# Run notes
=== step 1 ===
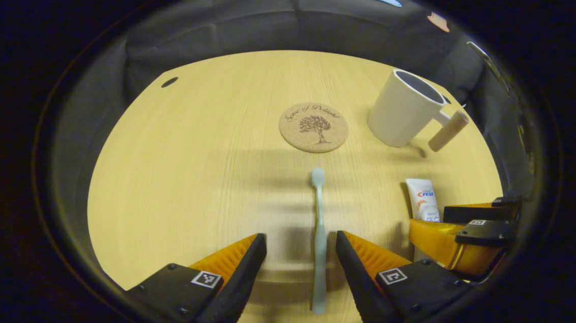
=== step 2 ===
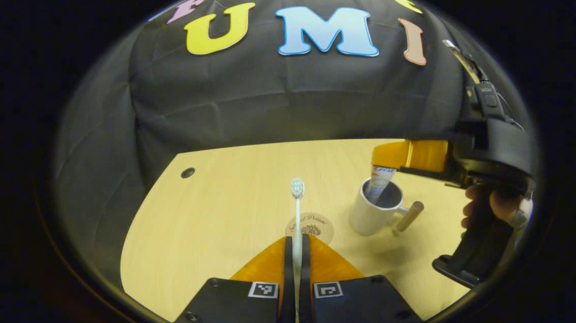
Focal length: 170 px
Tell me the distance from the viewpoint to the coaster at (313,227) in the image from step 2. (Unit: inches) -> 11.8
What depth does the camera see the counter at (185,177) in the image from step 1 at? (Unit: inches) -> 7.2
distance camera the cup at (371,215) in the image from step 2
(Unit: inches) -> 9.0
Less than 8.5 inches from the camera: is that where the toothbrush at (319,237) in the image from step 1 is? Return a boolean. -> True
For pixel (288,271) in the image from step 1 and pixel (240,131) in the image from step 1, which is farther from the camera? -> pixel (240,131) in the image from step 1
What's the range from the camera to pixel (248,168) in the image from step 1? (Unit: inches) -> 7.4
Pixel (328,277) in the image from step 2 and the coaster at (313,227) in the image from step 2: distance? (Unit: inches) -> 9.9
